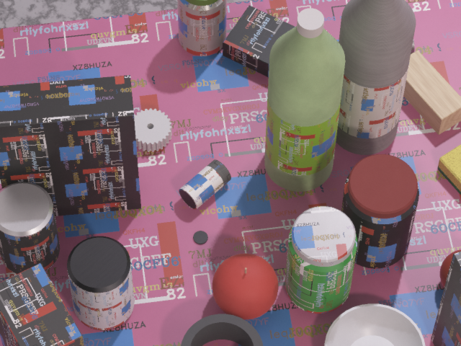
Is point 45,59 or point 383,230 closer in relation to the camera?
point 383,230

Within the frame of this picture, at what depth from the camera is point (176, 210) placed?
2.088 metres

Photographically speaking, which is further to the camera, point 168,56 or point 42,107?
point 168,56

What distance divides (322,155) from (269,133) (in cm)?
7.1

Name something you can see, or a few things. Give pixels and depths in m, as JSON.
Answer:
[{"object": "jar", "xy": [381, 208], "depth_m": 1.931}, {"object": "box", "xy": [72, 143], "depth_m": 1.937}]

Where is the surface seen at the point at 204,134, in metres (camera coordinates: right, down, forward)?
(-0.034, -0.050, 2.145)

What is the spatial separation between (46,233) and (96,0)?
1223 millimetres

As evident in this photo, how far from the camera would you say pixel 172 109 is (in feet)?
7.102

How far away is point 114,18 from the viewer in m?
2.238

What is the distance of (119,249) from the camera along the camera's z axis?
76.18 inches

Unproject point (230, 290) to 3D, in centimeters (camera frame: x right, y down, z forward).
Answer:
(0.0, 13.9, 195.8)

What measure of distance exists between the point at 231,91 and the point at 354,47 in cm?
27.9

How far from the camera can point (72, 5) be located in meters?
3.119

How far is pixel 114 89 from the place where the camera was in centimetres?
191.8

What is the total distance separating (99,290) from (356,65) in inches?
15.89

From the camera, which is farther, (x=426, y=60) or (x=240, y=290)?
(x=426, y=60)

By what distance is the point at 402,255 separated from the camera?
2.043m

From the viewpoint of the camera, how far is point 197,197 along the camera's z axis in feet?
6.776
